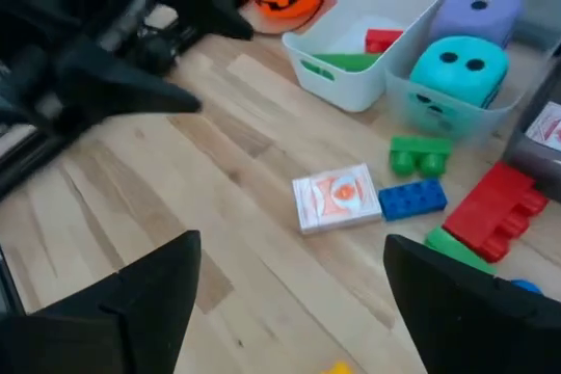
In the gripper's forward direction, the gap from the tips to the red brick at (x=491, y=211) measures 205 millimetres.
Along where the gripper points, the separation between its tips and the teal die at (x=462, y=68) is 278 millimetres.
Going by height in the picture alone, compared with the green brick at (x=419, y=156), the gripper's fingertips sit lower.
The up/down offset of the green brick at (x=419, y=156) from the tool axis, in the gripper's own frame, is 46 millimetres down.
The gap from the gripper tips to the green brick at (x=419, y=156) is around 329 millimetres.
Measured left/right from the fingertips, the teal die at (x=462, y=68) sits 199 millimetres right.
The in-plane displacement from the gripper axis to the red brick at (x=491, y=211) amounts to 215 millimetres right and 81 millimetres down.
